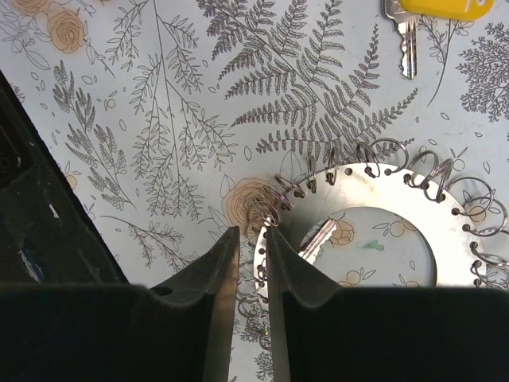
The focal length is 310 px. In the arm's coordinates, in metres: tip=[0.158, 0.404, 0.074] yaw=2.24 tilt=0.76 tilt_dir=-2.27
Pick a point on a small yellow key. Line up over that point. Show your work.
Small yellow key: pixel (456, 12)
Where the gripper would land: (269, 212)
Offset right in the picture ≈ 0.103 m
Offset up in the picture ≈ 0.114 m
Picture right, in the arm's axes = (cos(yaw), sin(yaw)) = (cos(2.24), sin(2.24)) = (-0.620, 0.784)
Picture up, in the arm's axes = (-sin(yaw), cos(yaw)) = (-0.784, -0.620)
Move = offset right · picture right + offset up · picture up = 0.103 · (-0.620, 0.784) + 0.114 · (-0.784, -0.620) = (-0.153, 0.010) m
Target = tip + move = (0.158, 0.404) + (-0.153, 0.010) = (0.005, 0.414) m
Distance to move = √((-0.153)² + 0.010²) = 0.153 m
Already lined up (within 0.02 m)? 0.153 ≥ 0.02, so no
